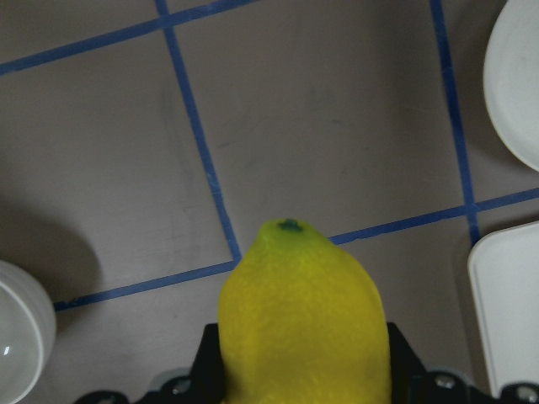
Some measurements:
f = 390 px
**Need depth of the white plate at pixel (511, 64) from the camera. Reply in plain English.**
It's 35 cm away.

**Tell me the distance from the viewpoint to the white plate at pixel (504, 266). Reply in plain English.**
About 39 cm.

